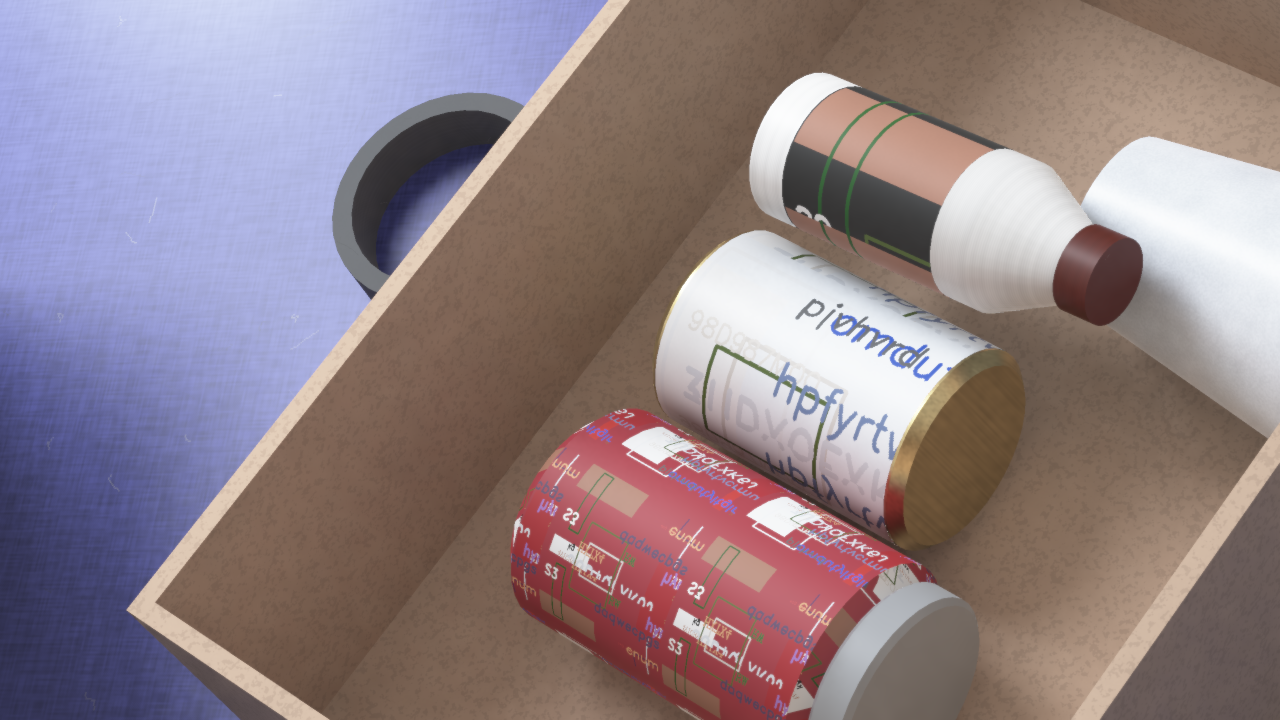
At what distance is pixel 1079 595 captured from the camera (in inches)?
44.04

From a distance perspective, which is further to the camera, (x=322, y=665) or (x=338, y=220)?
(x=338, y=220)

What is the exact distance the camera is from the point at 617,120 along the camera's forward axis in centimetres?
117.7

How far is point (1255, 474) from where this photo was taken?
98.8 cm

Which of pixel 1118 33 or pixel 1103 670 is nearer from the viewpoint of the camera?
pixel 1103 670

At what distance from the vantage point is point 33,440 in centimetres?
129.8

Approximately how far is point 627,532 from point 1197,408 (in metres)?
0.202

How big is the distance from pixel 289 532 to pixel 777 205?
198 mm

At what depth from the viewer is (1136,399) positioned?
1.148m

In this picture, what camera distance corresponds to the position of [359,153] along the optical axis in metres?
1.285

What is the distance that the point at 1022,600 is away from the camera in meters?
1.125

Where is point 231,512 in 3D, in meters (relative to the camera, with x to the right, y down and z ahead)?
(-0.134, 0.050, 1.104)

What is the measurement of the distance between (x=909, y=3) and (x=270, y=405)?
0.284 metres

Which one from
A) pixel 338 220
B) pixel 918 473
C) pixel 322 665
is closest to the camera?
pixel 918 473

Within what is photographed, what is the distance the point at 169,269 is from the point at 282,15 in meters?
0.121

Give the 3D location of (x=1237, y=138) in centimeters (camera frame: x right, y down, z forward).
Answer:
(21.1, -7.8, 118.7)

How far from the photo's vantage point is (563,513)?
110.6 centimetres
